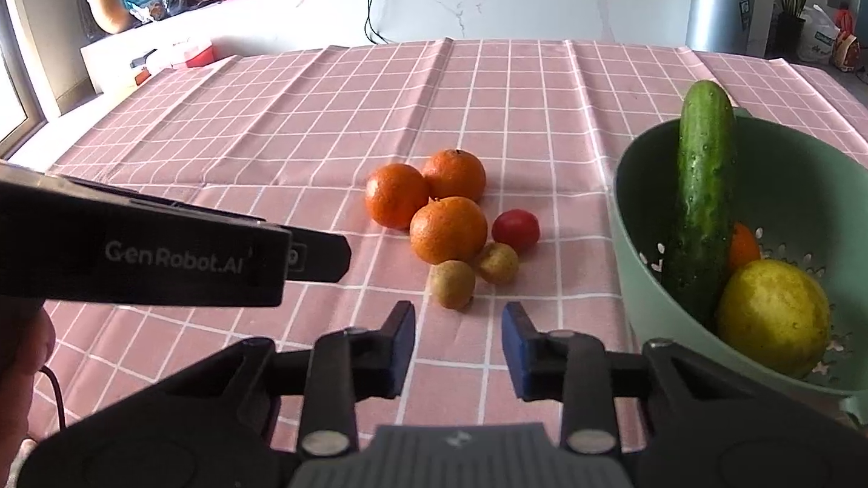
is the orange located at <448, 229> narrow enough for a gripper opening of 70 mm? Write 1 for yes and 0 for no. -> 1
Camera stays still; the cucumber located at <697, 251> moves. Right or left to be horizontally centred? -> Left.
How far should the green bowl located at <818, 213> move left/right, up/down and forward/back, in the camera's frame, to reach where the red tomato located at <515, 229> is? -> 205 mm left, 10 mm down, 44 mm forward.
Horizontally in the image, is the orange located at <448, 229> on the left or the right of the cucumber located at <697, 251>? -> Left.
